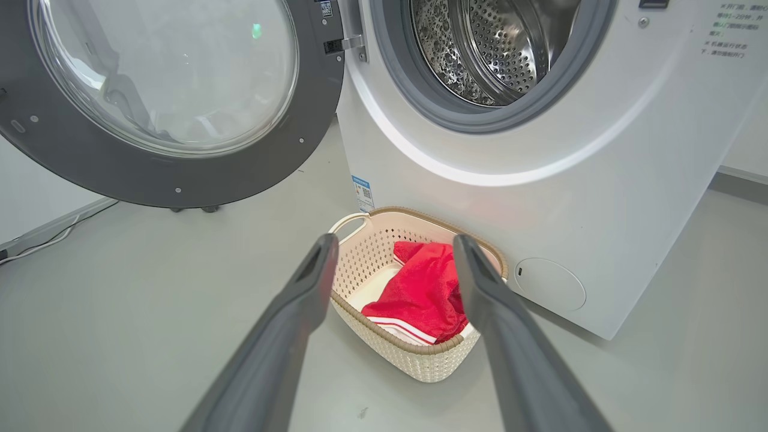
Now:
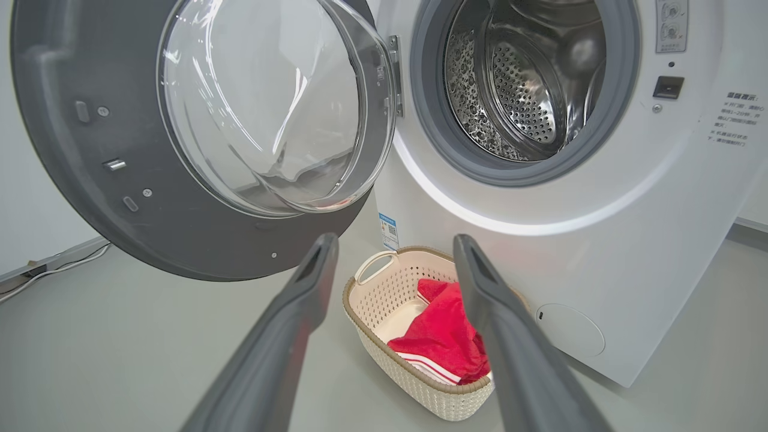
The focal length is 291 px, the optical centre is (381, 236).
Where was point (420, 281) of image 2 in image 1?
[396, 243]
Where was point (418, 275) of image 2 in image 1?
[394, 238]
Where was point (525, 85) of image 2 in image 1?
[504, 29]
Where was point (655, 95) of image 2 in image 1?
[641, 5]
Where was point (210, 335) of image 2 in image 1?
[179, 311]
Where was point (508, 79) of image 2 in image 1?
[486, 23]
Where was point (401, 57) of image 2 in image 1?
out of view
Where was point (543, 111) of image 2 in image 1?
[524, 58]
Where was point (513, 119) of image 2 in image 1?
[493, 68]
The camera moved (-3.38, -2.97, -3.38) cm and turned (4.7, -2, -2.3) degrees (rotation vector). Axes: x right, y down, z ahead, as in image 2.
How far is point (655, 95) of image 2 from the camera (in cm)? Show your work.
Same point in image 1: (641, 5)
Lens distortion: too large to triangulate
Depth ≈ 28.0 cm
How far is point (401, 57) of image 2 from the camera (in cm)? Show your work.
Same point in image 1: out of view, so can't triangulate
Depth ≈ 49.4 cm
